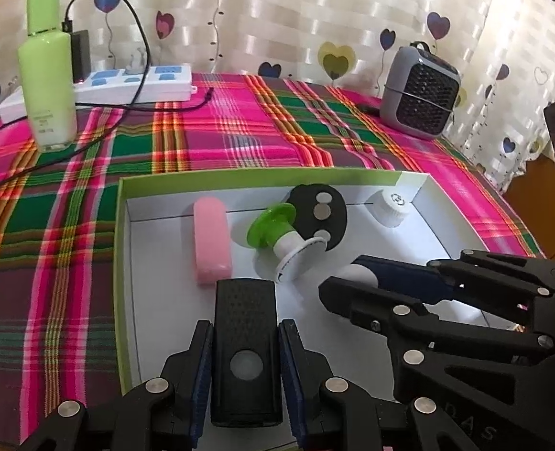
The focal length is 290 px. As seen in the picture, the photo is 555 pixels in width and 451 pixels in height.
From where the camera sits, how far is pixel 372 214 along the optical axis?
22.6 centimetres

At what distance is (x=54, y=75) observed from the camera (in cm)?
16.4

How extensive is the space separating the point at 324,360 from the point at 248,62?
46.4cm

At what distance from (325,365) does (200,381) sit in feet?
0.133

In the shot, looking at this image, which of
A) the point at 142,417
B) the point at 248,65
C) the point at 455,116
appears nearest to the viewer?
the point at 142,417

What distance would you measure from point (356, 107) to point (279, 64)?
146 millimetres

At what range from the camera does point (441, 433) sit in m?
0.052

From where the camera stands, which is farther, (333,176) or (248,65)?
(248,65)

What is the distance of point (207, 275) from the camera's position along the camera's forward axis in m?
0.137

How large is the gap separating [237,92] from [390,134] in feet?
0.701

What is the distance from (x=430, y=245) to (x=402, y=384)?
0.170 m

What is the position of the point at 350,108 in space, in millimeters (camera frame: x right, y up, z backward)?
(113, 177, -413)

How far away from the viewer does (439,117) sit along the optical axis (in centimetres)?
37.5

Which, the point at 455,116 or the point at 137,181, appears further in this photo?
the point at 455,116

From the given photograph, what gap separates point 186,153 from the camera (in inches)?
9.12

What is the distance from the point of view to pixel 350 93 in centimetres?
47.8

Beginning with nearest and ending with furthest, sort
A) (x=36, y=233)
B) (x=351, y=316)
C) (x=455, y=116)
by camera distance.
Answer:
(x=351, y=316) < (x=36, y=233) < (x=455, y=116)

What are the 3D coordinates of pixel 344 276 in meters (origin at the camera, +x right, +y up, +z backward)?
(0.034, -0.025, -0.144)

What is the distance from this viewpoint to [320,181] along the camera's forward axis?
7.74 inches

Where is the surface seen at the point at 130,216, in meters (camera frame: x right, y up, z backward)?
(-0.088, 0.007, -0.162)

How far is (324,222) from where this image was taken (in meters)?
0.179

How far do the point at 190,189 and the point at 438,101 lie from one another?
381mm

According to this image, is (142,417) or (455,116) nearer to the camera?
(142,417)
